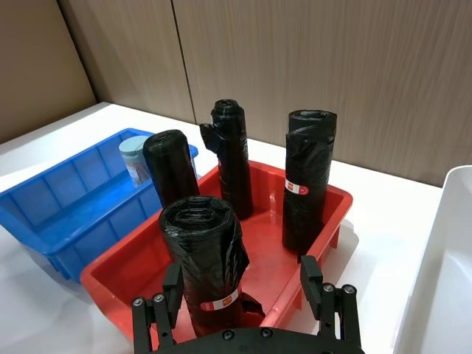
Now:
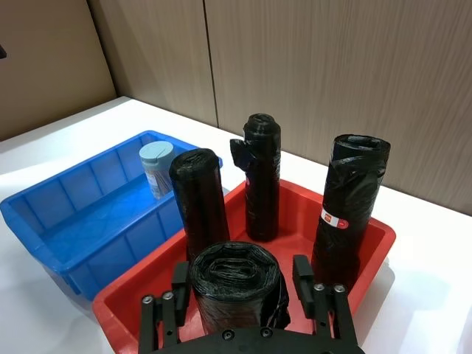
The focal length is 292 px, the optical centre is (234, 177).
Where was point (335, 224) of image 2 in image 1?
[297, 191]
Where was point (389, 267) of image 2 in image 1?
[353, 232]
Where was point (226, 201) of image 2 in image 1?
[201, 182]
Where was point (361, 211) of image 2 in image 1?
[318, 177]
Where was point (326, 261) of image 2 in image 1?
[293, 227]
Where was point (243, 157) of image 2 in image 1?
[212, 140]
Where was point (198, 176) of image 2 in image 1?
[169, 152]
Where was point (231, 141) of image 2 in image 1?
[201, 125]
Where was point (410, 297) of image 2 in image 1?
[372, 255]
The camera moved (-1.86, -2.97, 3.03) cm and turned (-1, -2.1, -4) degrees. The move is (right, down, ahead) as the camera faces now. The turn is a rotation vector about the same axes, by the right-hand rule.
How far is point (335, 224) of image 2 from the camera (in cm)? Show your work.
In image 1: (297, 191)
Lens distortion: small
Without the rotation = (297, 191) rotated by (1, 2.1, 4) degrees = (307, 191)
Disparity in y = 191 - 224 = -33 px
Pixels from centre = 191 - 177 = 14 px
Depth = (focal length * move down - pixels from centre * move ahead) / disparity = (292 * (-2.97) - 14 * 3.03) / (-33) = (-867.24 - 42.42) / (-33) = -909.66 / (-33) = 27.6 cm
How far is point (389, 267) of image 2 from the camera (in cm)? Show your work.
In image 1: (353, 232)
Lens distortion: small
Without the rotation = (353, 232) rotated by (1, 2.1, 4) degrees = (361, 236)
Disparity in y = 236 - 267 = -31 px
Pixels from centre = 236 - 177 = 59 px
Depth = (focal length * move down - pixels from centre * move ahead) / disparity = (292 * (-2.97) - 59 * 3.03) / (-31) = (-867.24 - 178.77) / (-31) = -1046.01 / (-31) = 33.7 cm
